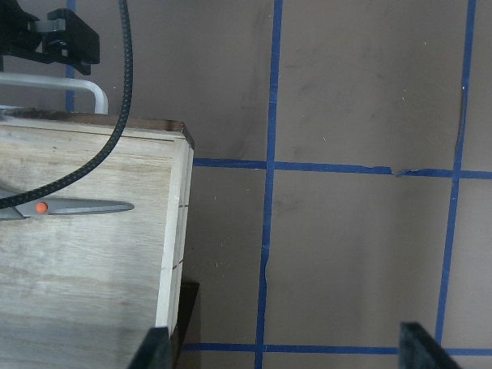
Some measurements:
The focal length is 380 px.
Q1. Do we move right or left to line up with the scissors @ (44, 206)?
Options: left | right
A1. left

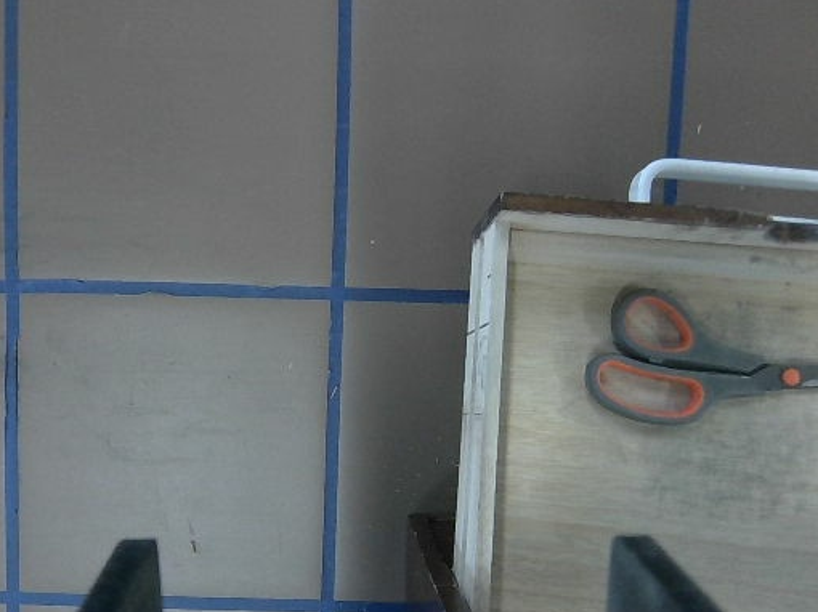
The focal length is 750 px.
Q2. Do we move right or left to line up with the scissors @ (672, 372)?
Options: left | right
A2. right

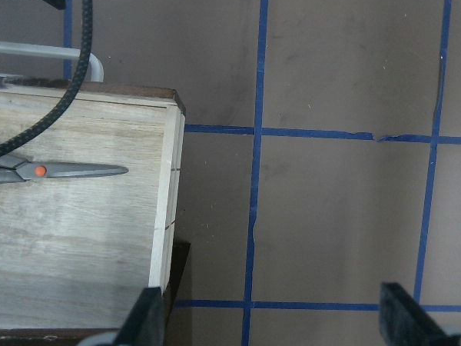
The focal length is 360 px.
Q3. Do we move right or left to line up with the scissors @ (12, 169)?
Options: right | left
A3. left

